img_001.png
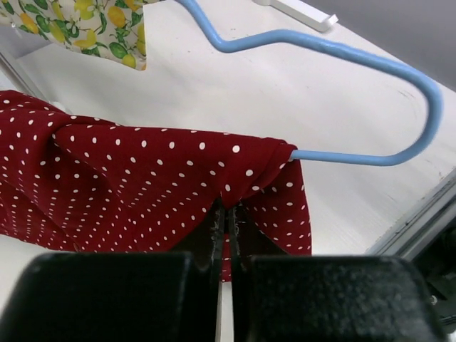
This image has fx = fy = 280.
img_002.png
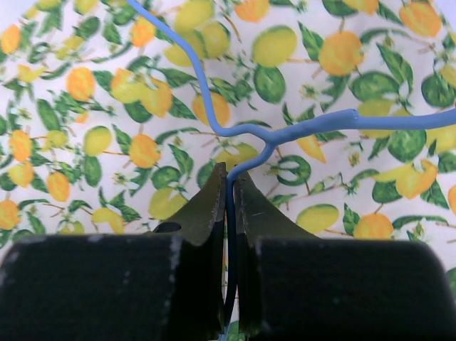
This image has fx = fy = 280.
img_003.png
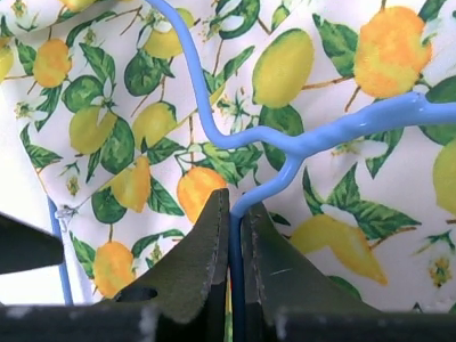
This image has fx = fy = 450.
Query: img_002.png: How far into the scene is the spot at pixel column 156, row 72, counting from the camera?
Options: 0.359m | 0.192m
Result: 0.192m
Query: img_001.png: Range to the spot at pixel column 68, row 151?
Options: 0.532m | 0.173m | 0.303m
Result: 0.173m
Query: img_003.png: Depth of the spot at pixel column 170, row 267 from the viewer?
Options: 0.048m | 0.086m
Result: 0.086m
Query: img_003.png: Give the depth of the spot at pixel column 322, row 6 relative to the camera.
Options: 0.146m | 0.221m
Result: 0.146m
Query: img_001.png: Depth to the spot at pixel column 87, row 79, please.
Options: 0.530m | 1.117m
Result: 0.530m
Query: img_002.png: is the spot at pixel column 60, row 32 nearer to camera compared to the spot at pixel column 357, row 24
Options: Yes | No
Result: No
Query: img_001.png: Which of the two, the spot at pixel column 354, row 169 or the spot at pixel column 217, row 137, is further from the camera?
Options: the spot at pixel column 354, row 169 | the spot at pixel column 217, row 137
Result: the spot at pixel column 354, row 169
